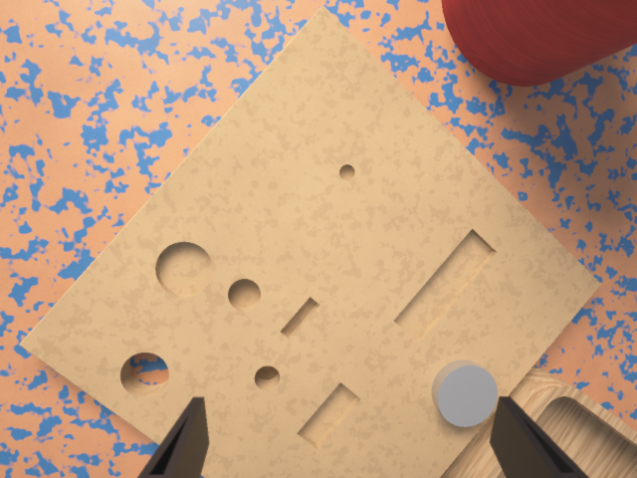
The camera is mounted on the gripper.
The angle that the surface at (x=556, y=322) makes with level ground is 0°.
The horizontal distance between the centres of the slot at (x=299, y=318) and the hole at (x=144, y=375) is 6.6 centimeters.
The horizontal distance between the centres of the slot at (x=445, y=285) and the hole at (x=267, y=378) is 8.6 centimeters.
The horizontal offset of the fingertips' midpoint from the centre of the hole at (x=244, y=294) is 3.4 centimeters.
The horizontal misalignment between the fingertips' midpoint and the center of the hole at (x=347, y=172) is 6.9 centimeters.
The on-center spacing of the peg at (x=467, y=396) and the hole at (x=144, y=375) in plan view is 13.6 centimeters.
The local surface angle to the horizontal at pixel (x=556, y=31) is 90°.
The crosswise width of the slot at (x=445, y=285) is 1.6 centimeters.
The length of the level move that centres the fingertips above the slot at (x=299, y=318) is 1.0 centimeters.
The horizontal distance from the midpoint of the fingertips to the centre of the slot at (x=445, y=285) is 6.0 centimeters.
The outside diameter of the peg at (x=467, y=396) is 2.8 centimeters.
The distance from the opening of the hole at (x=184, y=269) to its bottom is 0.4 centimeters.
